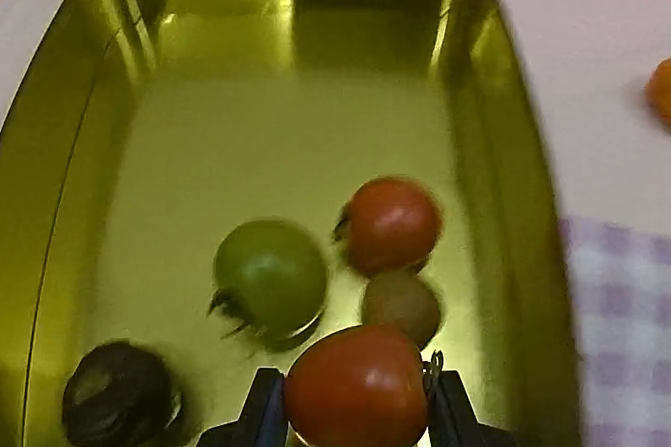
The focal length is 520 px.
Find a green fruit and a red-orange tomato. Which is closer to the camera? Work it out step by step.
Green fruit: at (270, 272), depth ≈ 14.5 cm
Red-orange tomato: at (354, 394), depth ≈ 11.0 cm
Depths: 11.0 < 14.5
Closer: red-orange tomato
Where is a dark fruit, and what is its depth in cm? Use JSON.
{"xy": [120, 398], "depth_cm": 13.0}
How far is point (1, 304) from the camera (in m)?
0.143
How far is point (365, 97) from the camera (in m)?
0.211
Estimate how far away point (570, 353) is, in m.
0.124
